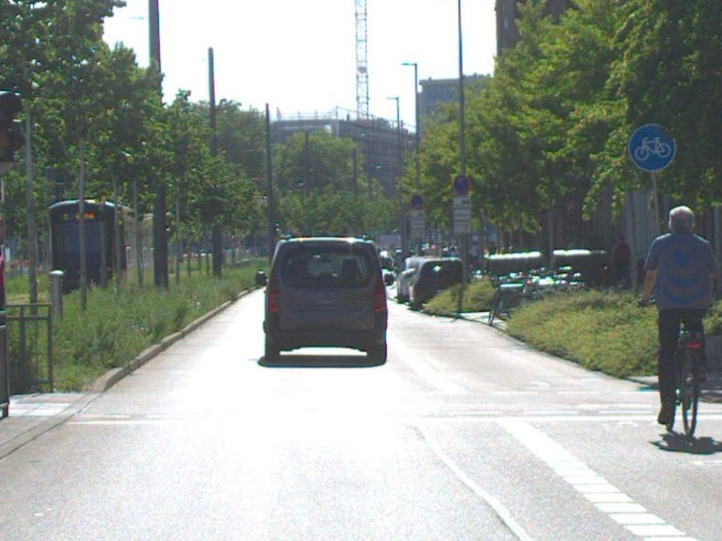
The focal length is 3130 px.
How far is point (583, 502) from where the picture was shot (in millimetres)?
18477

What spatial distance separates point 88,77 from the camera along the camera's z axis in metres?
50.4

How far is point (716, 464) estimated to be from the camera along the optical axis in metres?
21.5

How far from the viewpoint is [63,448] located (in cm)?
2353

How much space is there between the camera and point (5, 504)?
1802 centimetres

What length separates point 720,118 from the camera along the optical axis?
39404 mm

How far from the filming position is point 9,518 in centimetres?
1741

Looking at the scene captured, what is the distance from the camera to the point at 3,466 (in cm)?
2096

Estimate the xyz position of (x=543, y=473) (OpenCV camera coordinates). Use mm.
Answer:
(1197, 1325, 20461)

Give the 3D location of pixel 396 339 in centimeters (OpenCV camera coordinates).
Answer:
(52, 99, 4496)

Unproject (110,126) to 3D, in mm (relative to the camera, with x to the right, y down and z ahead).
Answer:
(-4038, -2308, 50483)

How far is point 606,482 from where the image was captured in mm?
19922
